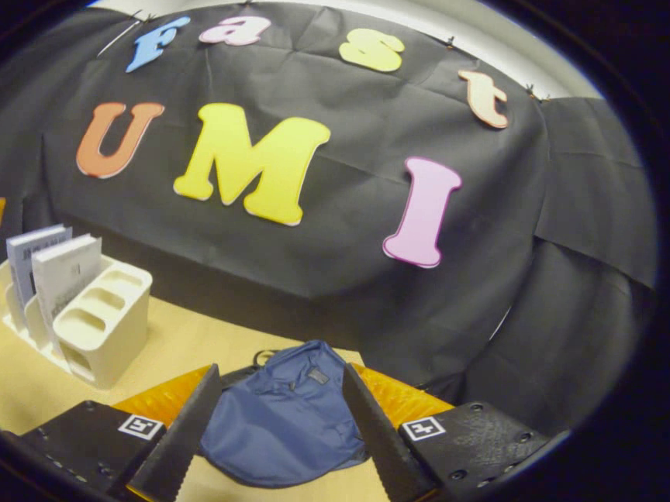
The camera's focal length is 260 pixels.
**Point column 390, row 324 vs the blue schoolbag at column 288, row 423: is the first one farther from the camera? (yes/no)**
yes

**distance the blue schoolbag at column 288, row 423 and the bookshelf at column 105, row 330
Give it in mm. Leave out the unit.**
340

**Depth estimate for point column 264, row 230, please. Give it in mm. Leave out the unit.**
604

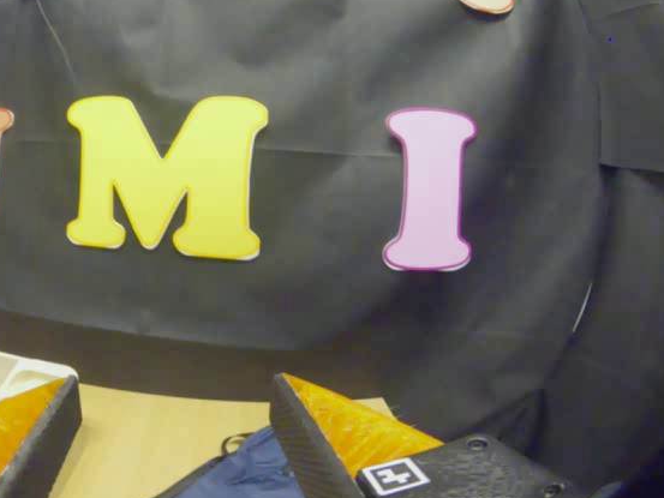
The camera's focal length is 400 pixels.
**The pale wood-grain table at column 107, row 483 vs point column 165, row 219: is the first one farther from the camera? (yes/no)**
no

**distance the pale wood-grain table at column 107, row 483 and point column 46, row 3
Give it in mm. Leave out the unit.**
1059

**Depth estimate for point column 125, row 155, please. Give it in mm. Leave out the unit.**
602

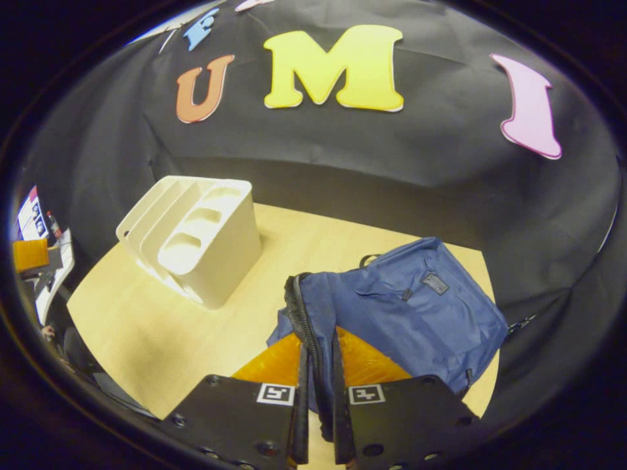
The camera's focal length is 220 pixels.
**The blue schoolbag at column 413, row 313 vs the empty white bookshelf at column 190, row 238: is the first one farther from the camera? (yes/no)**
no

**distance the empty white bookshelf at column 190, row 238 and the blue schoolbag at column 413, row 313
Give it in mm. Leave out the unit.**
418

**Depth estimate for point column 203, row 188, please. Give it in mm. Leave out the unit.**
491

